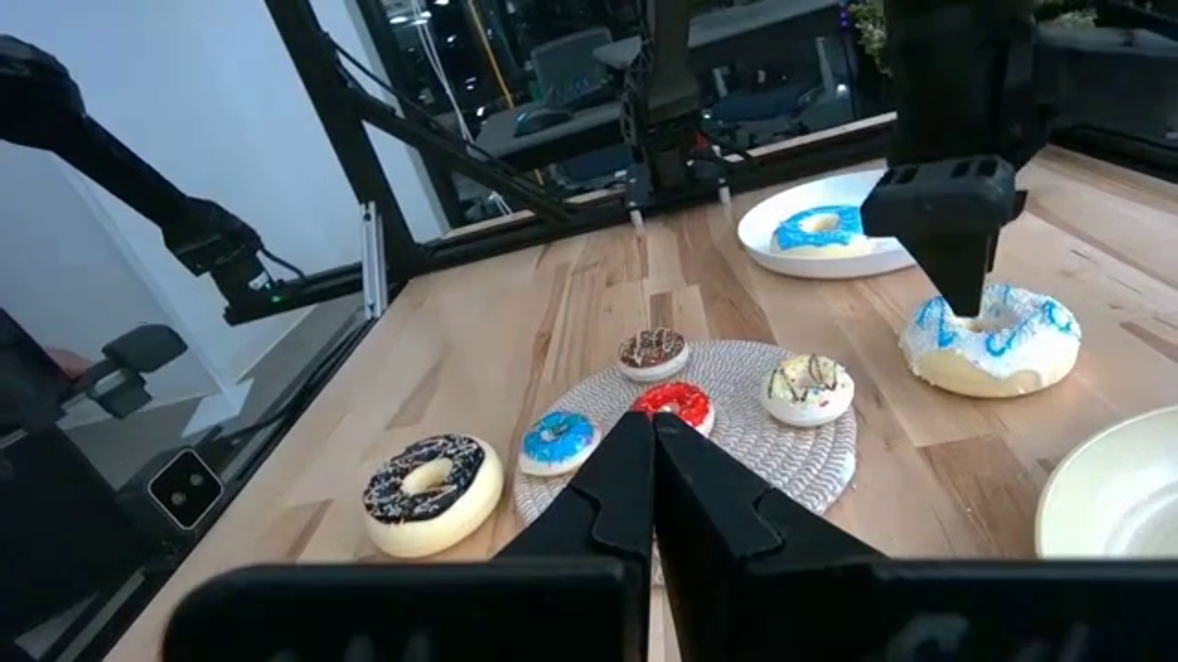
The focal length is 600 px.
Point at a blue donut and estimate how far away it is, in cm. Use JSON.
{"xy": [562, 433], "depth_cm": 34.5}
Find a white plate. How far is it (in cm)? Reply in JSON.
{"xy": [843, 190], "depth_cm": 58.0}
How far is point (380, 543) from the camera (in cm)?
31.7
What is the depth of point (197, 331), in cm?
258.5
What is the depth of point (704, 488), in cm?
7.4
